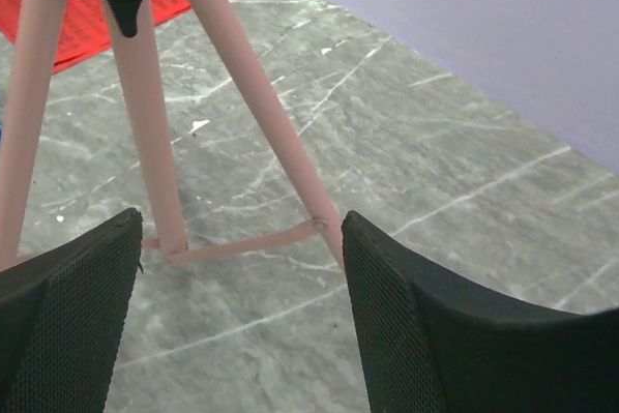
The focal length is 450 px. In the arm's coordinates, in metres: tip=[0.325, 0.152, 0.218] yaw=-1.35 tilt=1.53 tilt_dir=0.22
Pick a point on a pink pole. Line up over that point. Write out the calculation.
Pink pole: pixel (42, 8)
Spot straight below the gripper: (228, 375)
Error right in the picture ≈ -0.073 m
Error up in the picture ≈ 0.063 m
Picture right, in the arm's axes = (cos(yaw), sin(yaw)) = (cos(-1.35), sin(-1.35)) = (0.219, -0.976)
Picture up, in the arm's axes = (-sin(yaw), cos(yaw)) = (0.976, 0.219)
Move = error right × picture right + error up × picture up = -0.073 × (0.219, -0.976) + 0.063 × (0.976, 0.219) = (0.046, 0.085) m
New position = tip + move = (0.325, 0.152) + (0.046, 0.085) = (0.371, 0.237) m
Length of the move = √(0.046² + 0.085²) = 0.097 m
Lined up before the move (within 0.02 m)? 0.097 ≥ 0.02, so no
